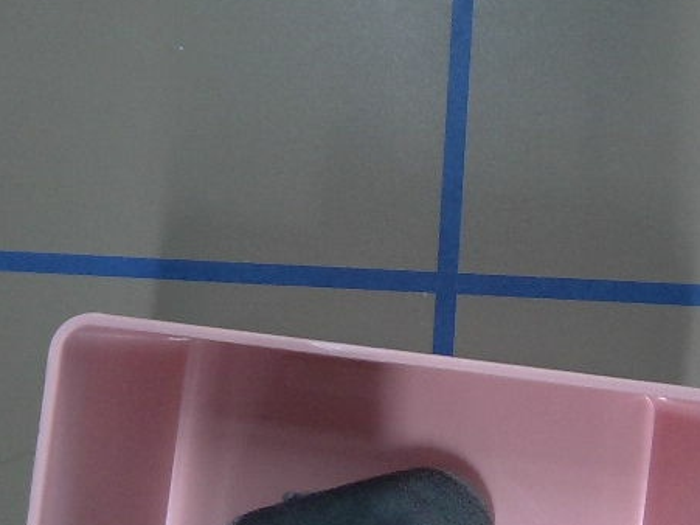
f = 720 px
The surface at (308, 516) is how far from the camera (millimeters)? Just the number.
323
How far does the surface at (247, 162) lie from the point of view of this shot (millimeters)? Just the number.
360
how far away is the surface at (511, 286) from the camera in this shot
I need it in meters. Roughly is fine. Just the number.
0.34
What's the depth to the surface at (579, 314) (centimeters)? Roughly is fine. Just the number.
33
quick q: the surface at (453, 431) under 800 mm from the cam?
yes
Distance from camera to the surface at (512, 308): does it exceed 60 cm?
no
